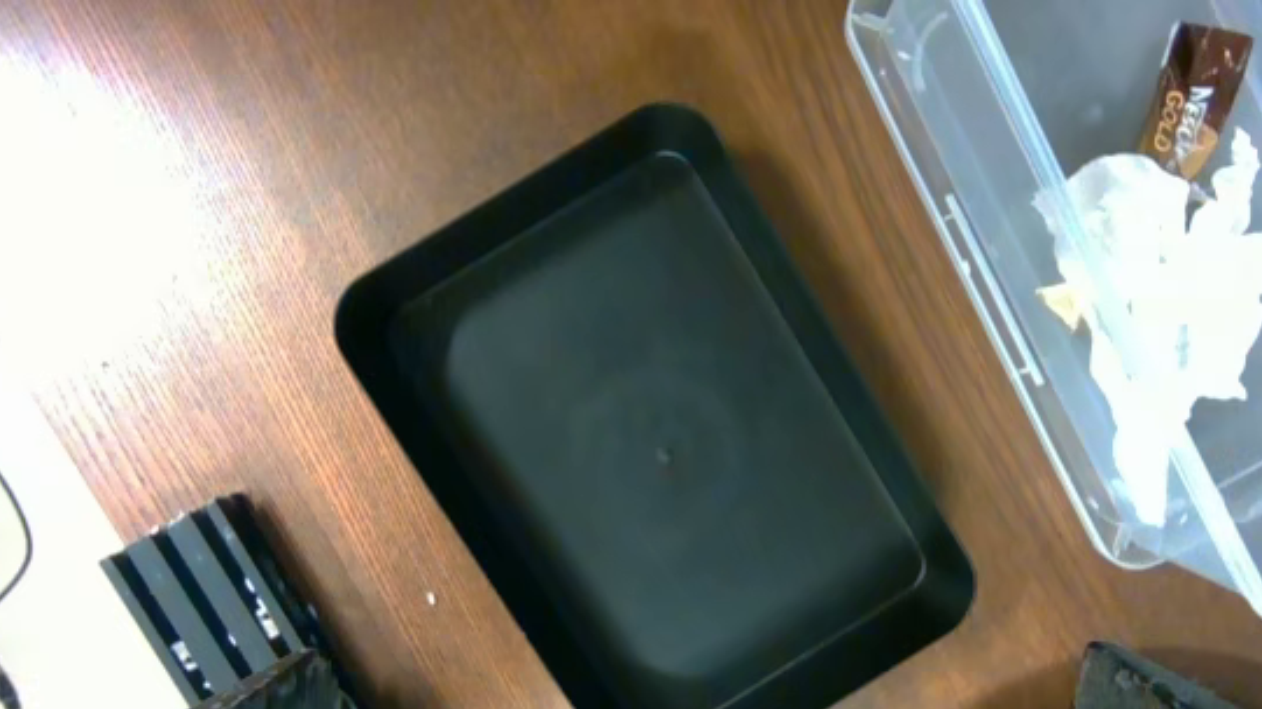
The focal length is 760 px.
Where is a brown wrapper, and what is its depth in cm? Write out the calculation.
Pixel: (1207, 57)
Edges: (1159, 90), (1228, 110)
Span in pixels = √((1228 − 1159)² + (110 − 90)²) = 72 px
Real span ≈ 3.2 cm
Distance = focal length × real span ÷ span in pixels = 760 × 3.2 ÷ 72 = 33.8 cm
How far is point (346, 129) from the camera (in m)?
0.348
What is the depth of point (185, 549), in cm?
33.7
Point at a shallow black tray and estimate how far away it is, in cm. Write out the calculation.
Pixel: (600, 362)
Edges: (481, 561), (835, 345)
Span in pixels = √((835 − 481)² + (561 − 345)²) = 415 px
Real span ≈ 19.6 cm
Distance = focal length × real span ÷ span in pixels = 760 × 19.6 ÷ 415 = 35.9 cm
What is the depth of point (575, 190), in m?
0.354
